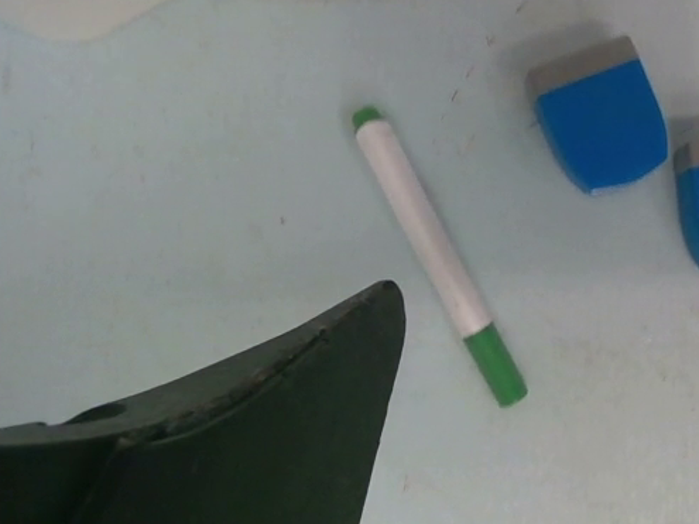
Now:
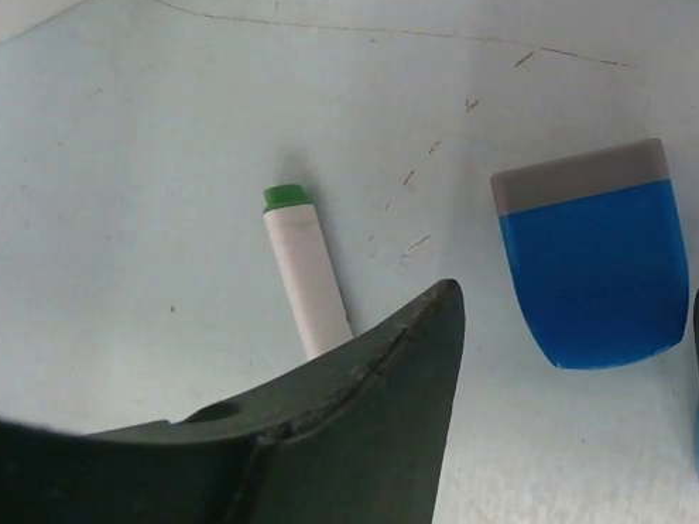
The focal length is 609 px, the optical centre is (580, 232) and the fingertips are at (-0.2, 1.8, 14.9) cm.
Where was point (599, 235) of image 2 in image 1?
[603, 97]
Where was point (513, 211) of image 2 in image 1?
[542, 93]
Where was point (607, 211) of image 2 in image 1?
[606, 81]
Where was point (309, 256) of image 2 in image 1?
[397, 156]
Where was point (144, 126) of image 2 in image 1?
[236, 86]
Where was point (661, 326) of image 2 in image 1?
[651, 152]
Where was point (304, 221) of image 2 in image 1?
[387, 131]
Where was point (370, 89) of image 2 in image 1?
[414, 38]
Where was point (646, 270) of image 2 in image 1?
[635, 114]
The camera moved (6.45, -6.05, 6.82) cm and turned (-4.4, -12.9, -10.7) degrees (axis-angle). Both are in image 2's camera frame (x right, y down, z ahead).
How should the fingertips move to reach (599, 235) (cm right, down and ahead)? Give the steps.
Match in image 1: (603, 97)
Lens distortion: small
Corrected for the turn = (603, 97) rotated by (4.4, 12.9, 10.7) degrees = (776, 61)
Shift in x = 776 - 599 = 177 px
Pixels from centre = 776 - 580 = 196 px
Depth = (focal length × move right - pixels from centre × move ahead) / shift = (609 × 6.45 - 196 × 6.82) / 177 = (3928.05 - 1336.72) / 177 = 2591.33 / 177 = 14.6 cm
Right of the camera = (x - centre x) × depth / focal length = (599 - 580) × 14.6 / 609 = 0.5 cm
Down from the camera = (y - centre y) × depth / focal length = (235 - 232) × 14.6 / 609 = 0.1 cm
From the fingertips = (right, down, depth) - fingertips = (0.5, 0.1, 14.6) - (-0.2, 1.8, 14.9) = (0.7, -1.7, -0.3) cm
Between the fingers? maybe
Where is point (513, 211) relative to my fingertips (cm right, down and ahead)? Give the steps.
Match in image 1: (542, 93)
Lens distortion: small
Corrected for the turn = (542, 93) rotated by (4.4, 12.9, 10.7) degrees = (712, 48)
Shift in x = 712 - 513 = 199 px
Pixels from centre = 712 - 580 = 132 px
Depth = (focal length × move right - pixels from centre × move ahead) / shift = (609 × 6.45 - 132 × 6.82) / 199 = (3928.05 - 900.24) / 199 = 3027.81 / 199 = 15.2 cm
Right of the camera = (x - centre x) × depth / focal length = (513 - 580) × 15.2 / 609 = -1.7 cm
Down from the camera = (y - centre y) × depth / focal length = (211 - 232) × 15.2 / 609 = -0.5 cm
From the fingertips = (right, down, depth) - fingertips = (-1.7, -0.5, 15.2) - (-0.2, 1.8, 14.9) = (-1.5, -2.3, 0.3) cm
Between the fingers? no
